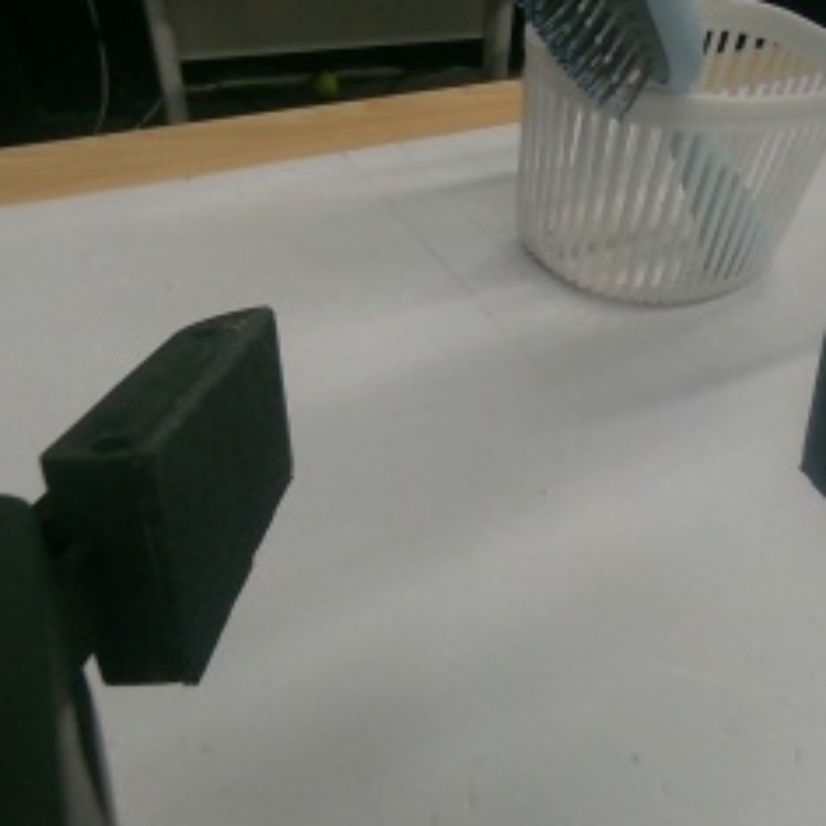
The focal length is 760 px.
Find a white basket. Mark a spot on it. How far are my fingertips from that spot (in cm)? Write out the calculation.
Where the fingertips would meet: at (545, 373), depth ~ 10.8 cm
White basket: at (656, 194), depth ~ 28.7 cm
Forward = object depth - fingertip depth = 28.7 - 10.8 = 17.9 cm
Right of the fingertips ~ 5.0 cm
Down from the fingertips ~ -7.6 cm
Distance = sqrt(forward**2 + right**2 + down**2) = sqrt(17.9**2 + 5.0**2 + (-7.6)**2) = 20.1 cm
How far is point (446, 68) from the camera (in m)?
1.992
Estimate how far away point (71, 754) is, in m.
0.051
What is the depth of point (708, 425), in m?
0.282
